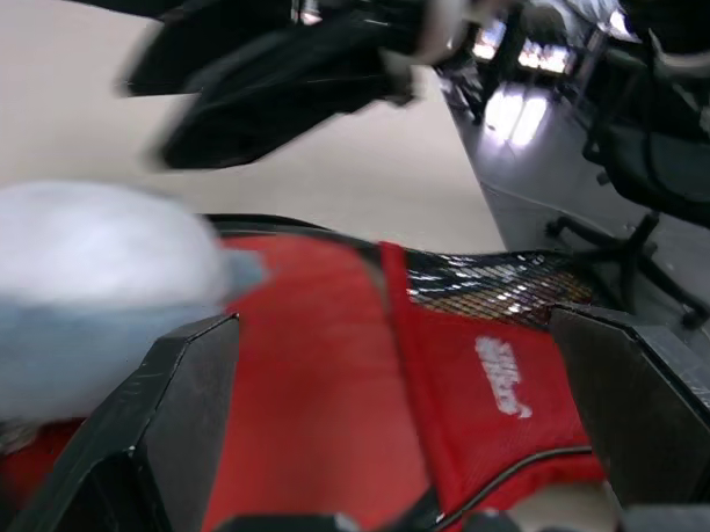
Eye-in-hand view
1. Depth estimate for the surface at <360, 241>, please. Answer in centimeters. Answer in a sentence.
Looking through the camera, the surface at <360, 241> is about 24.1 centimetres away.
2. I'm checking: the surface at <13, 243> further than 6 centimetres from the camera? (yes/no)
yes
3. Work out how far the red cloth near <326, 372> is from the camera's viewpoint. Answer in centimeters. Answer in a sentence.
In this image, the depth of the red cloth near <326, 372> is roughly 18.2 centimetres.
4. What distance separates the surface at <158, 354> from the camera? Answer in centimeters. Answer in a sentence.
The range from the camera to the surface at <158, 354> is 7.5 centimetres.
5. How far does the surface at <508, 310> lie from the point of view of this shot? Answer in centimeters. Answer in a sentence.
From the viewpoint of this photo, the surface at <508, 310> is 21.9 centimetres away.
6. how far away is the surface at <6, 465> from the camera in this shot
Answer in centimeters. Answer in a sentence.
From the viewpoint of this photo, the surface at <6, 465> is 13.0 centimetres away.
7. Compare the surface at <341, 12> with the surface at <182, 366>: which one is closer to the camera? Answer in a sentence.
The surface at <341, 12> and the surface at <182, 366> differ in depth, and the closer of them is the surface at <182, 366>.
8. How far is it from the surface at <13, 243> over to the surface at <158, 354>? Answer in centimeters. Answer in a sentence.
The real-world distance between the surface at <13, 243> and the surface at <158, 354> is approximately 7.2 centimetres.
